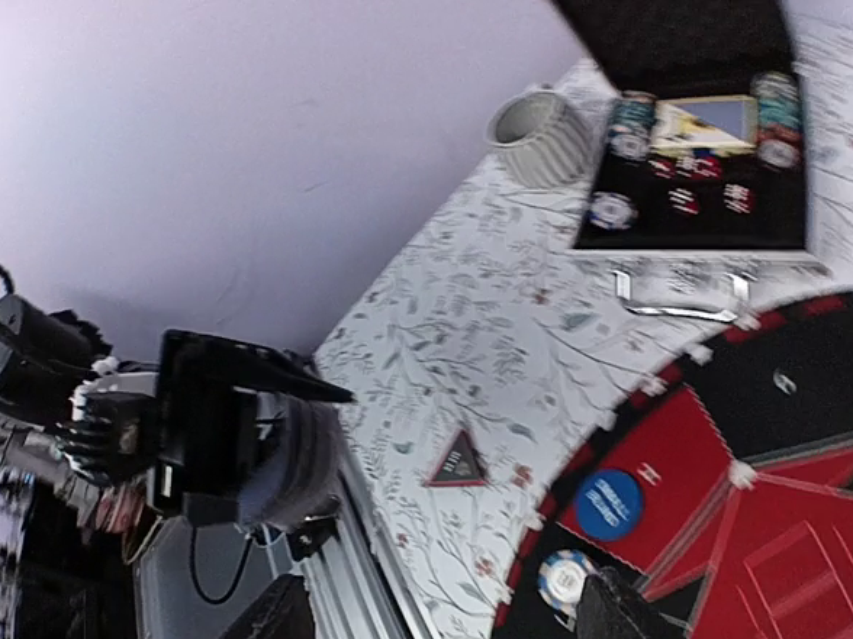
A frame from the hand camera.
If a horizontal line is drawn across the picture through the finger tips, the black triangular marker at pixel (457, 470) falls above it.
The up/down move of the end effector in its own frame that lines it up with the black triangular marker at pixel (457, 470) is 18.5 cm down.
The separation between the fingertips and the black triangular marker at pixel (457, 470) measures 32.4 cm.
